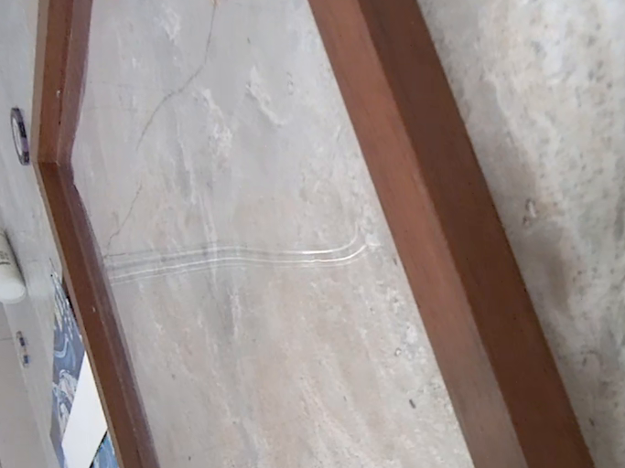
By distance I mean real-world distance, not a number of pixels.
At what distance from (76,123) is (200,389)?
0.187m

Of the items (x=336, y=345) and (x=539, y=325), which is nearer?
(x=539, y=325)

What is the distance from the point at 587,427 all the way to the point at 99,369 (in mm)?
364

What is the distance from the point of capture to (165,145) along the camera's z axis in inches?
11.51

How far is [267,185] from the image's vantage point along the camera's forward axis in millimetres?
211

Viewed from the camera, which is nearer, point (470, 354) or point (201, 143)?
point (470, 354)

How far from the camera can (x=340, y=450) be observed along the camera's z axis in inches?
7.36

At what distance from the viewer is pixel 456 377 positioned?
0.118 meters

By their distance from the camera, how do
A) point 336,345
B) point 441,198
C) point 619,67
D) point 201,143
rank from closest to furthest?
point 619,67
point 441,198
point 336,345
point 201,143

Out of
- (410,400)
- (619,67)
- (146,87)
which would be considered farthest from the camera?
(146,87)

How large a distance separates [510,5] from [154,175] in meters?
0.223

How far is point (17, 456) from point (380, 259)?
2.928ft

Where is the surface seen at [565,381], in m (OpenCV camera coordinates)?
(0.046, 0.025, 0.106)

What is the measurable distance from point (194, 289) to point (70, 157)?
0.194 meters

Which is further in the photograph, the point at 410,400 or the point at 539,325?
the point at 410,400

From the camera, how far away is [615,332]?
0.314 ft

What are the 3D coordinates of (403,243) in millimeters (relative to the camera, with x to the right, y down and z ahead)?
(19, 2, 130)

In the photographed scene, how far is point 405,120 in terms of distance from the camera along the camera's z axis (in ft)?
0.415

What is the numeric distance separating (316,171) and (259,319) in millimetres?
66

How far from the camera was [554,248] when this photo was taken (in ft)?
0.352

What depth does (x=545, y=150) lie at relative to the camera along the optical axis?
0.108 m

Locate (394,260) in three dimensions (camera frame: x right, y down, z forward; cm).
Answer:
(2.0, 0.6, 15.4)

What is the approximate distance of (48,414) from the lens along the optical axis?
0.741m
